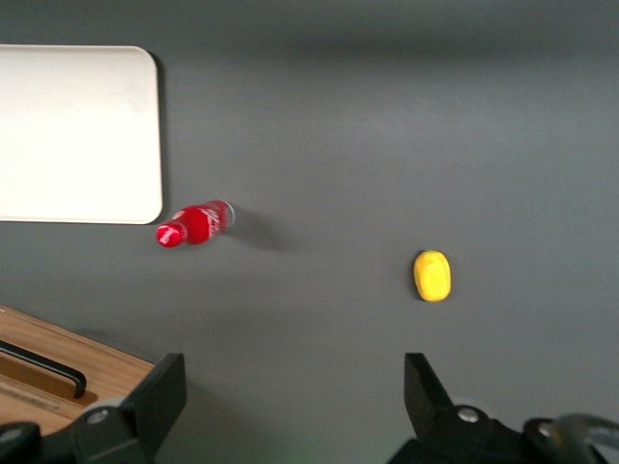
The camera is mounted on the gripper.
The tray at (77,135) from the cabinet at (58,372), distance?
0.352 m or so.
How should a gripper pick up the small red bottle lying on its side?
Grip gently across its middle
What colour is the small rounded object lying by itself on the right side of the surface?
The small rounded object is yellow.
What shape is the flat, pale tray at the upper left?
Rectangle with rounded corners
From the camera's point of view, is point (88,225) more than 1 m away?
nope
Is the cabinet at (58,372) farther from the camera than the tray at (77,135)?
nope
